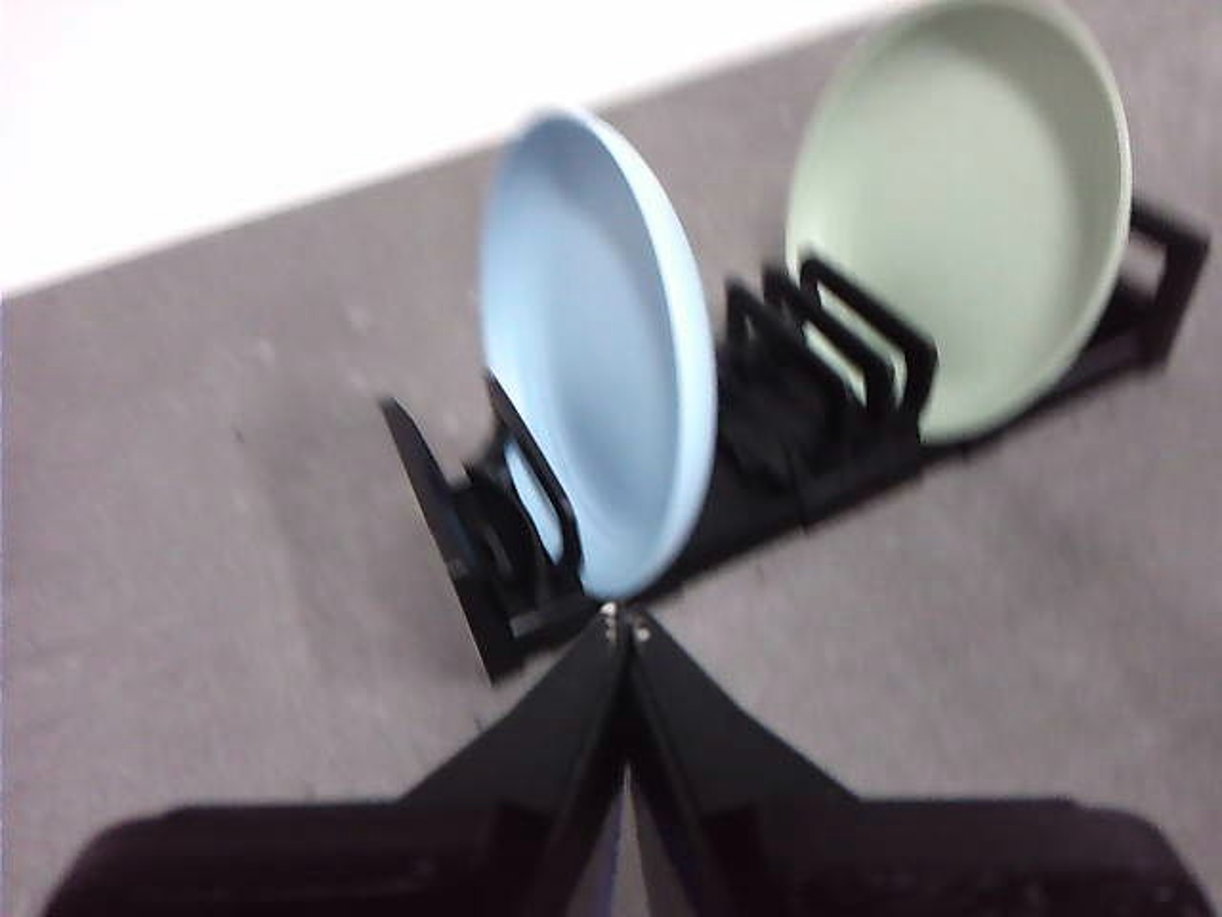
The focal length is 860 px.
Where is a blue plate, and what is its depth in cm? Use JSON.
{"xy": [596, 350], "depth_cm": 40.0}
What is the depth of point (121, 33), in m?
0.614
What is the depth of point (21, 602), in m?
0.454
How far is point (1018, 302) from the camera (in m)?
0.411
